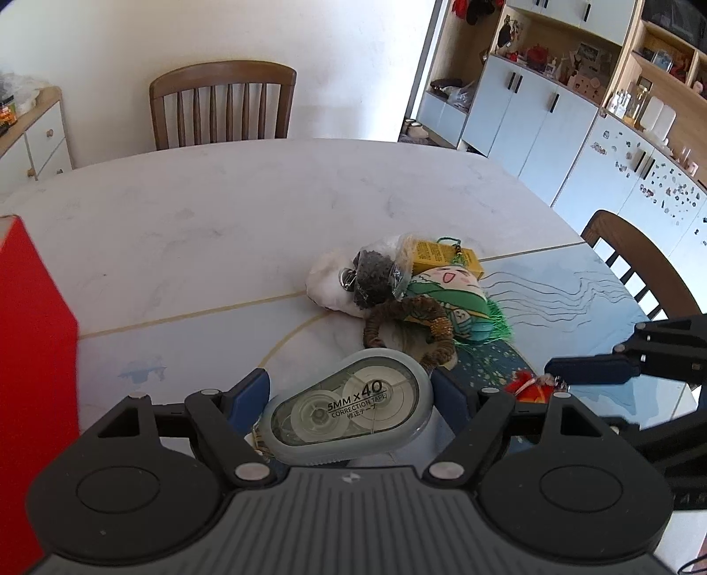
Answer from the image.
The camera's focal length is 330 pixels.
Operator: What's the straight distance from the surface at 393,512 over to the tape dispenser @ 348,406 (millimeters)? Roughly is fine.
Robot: 85
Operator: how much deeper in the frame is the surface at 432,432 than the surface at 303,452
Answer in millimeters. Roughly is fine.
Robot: 85
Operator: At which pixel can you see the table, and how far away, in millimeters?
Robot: 185,212, 309 mm
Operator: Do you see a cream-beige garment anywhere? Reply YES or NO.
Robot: NO
